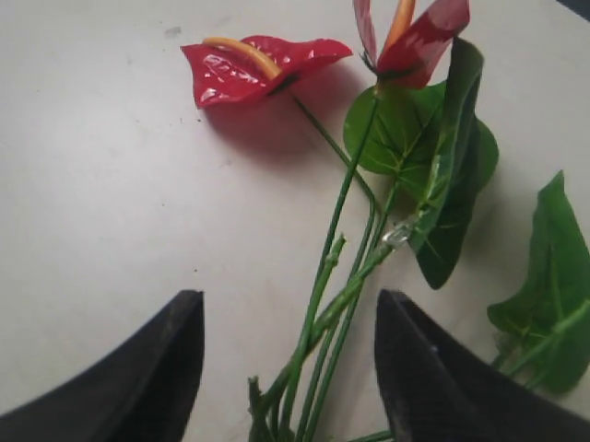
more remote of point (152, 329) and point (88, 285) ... point (88, 285)
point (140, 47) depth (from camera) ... 27.9 cm
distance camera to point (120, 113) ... 26.1 cm
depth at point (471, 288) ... 21.7 cm
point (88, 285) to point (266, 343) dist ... 9.2 cm
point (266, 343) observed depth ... 21.1 cm
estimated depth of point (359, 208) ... 23.5 cm
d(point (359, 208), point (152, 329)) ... 15.6 cm
